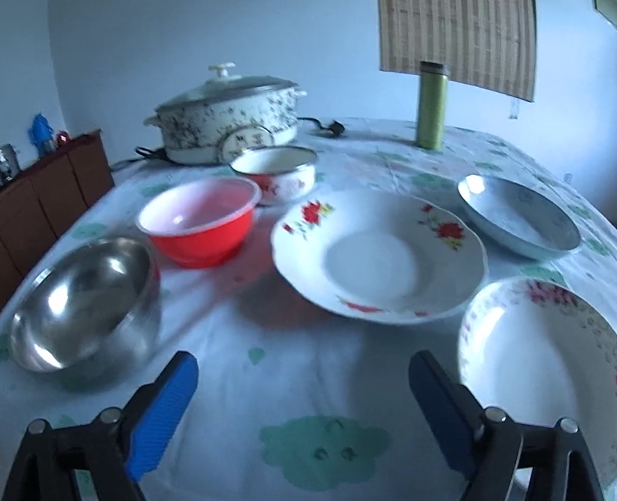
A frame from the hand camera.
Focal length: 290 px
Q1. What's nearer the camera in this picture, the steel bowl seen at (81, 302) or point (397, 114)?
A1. The steel bowl seen at (81, 302)

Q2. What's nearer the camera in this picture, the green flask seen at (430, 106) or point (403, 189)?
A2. Point (403, 189)

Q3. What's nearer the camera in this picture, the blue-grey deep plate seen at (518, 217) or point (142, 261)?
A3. Point (142, 261)

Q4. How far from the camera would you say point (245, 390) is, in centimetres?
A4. 15.8 centimetres

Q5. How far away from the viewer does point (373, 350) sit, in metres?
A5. 0.178 metres

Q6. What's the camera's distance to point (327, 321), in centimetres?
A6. 20.0 centimetres

